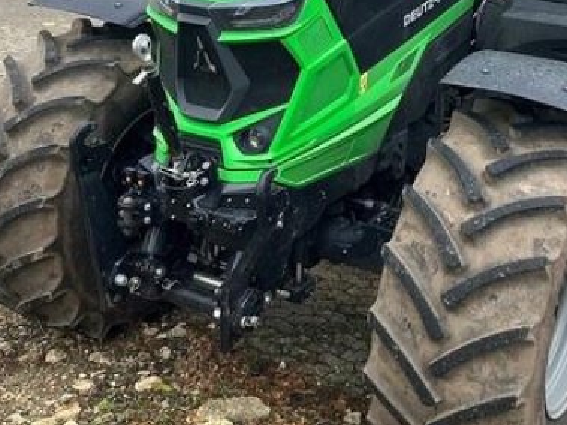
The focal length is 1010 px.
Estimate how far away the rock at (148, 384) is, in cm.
353.7
